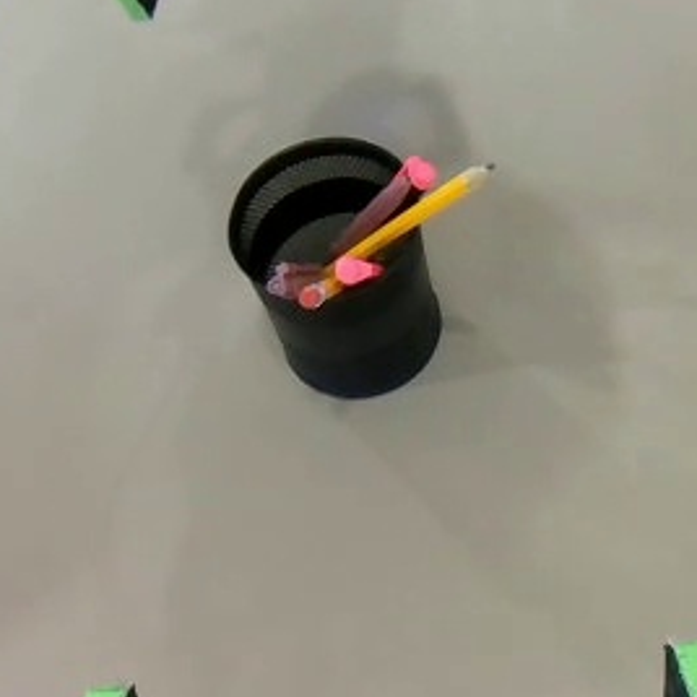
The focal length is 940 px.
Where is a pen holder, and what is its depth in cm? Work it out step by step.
Position in the image: (368, 341)
Edge pixels: (297, 147), (370, 397)
Size in pixels = sqrt((370 - 297)^2 + (397 - 147)^2) = 260 px
True size: about 12.4 cm
Distance from the camera = focal length * true size / size in pixels = 940 * 12.4 / 260 = 44.8 cm
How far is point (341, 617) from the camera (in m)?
0.424
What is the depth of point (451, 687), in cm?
40.6
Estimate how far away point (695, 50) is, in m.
0.520
